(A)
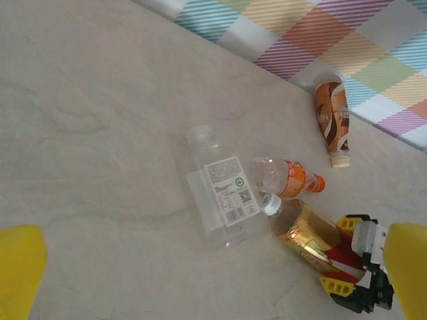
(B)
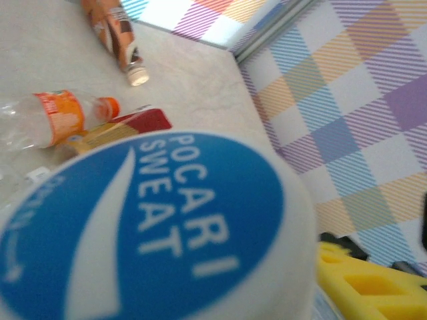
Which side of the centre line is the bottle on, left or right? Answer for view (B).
left
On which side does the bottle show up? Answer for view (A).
right
